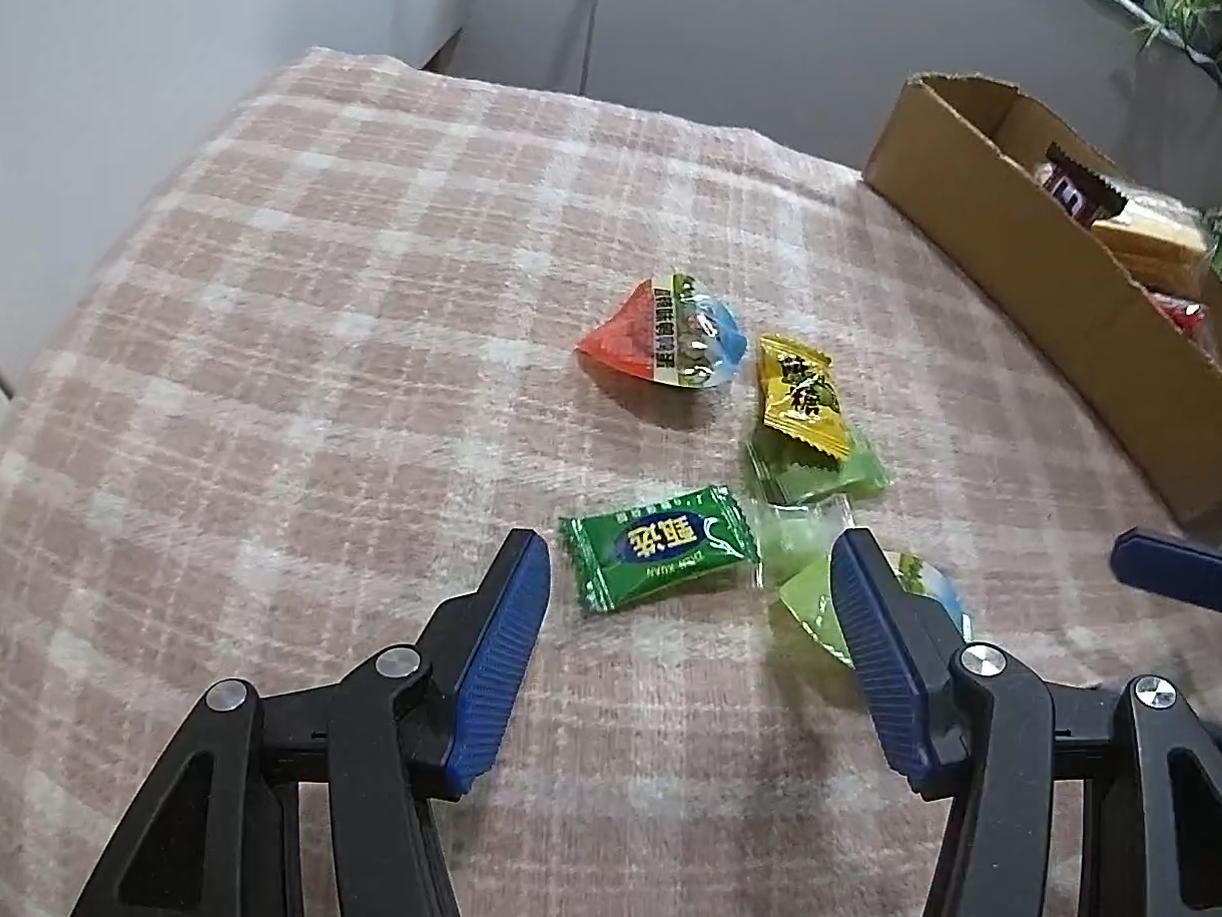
### check: width of the dark green candy wrapper < 10 mm? Reply YES or NO.
NO

### how far apart the yellow sachet at column 802, row 399 and the red-and-blue jelly cup at column 666, row 334
[mm]
46

### What is the true 3D distance from the dark green candy wrapper at column 661, row 548 to the pink checked cloth at column 322, row 339? [mm]
114

### Do you think the cardboard box or the pale green packet is closer to the camera?
pale green packet

### Camera distance of the pink checked cloth? [mm]
157

